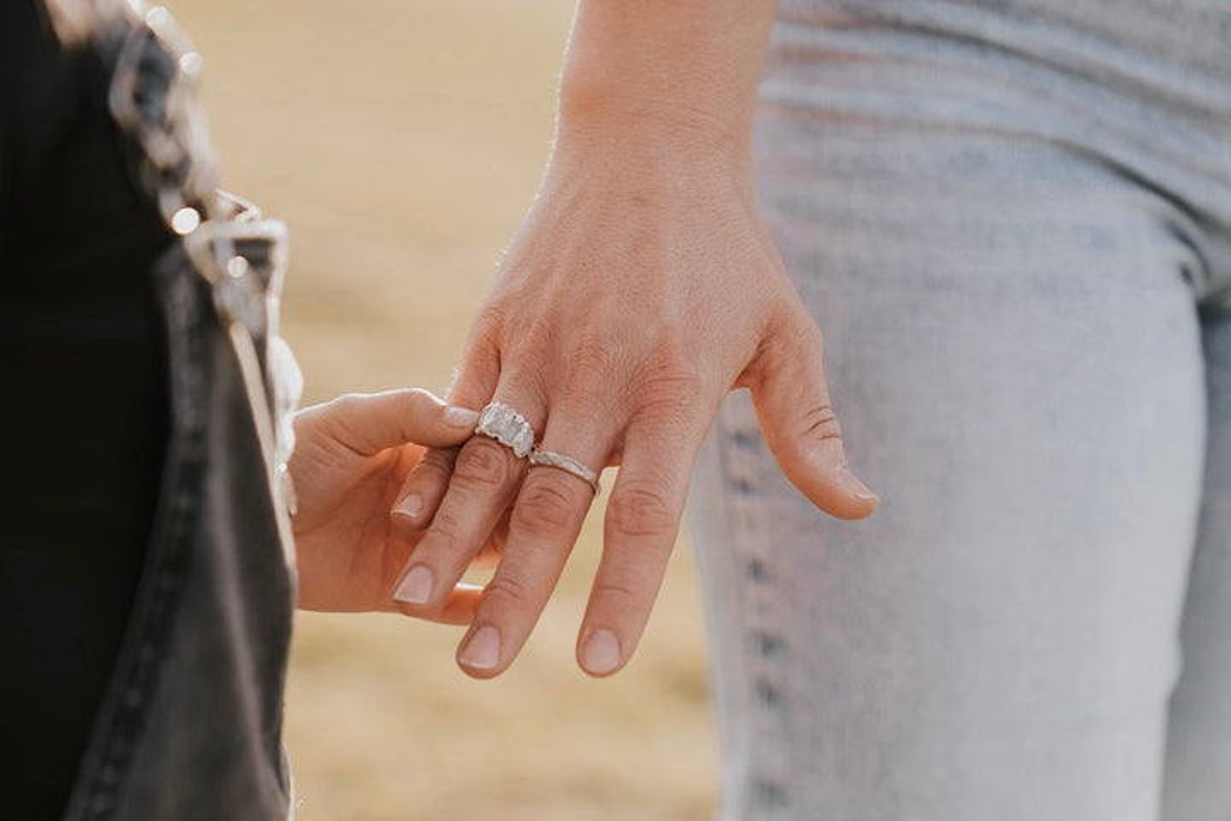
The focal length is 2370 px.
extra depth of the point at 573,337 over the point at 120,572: 149 millimeters
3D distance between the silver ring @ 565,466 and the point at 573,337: 38 millimeters
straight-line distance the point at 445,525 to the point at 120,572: 149 millimeters
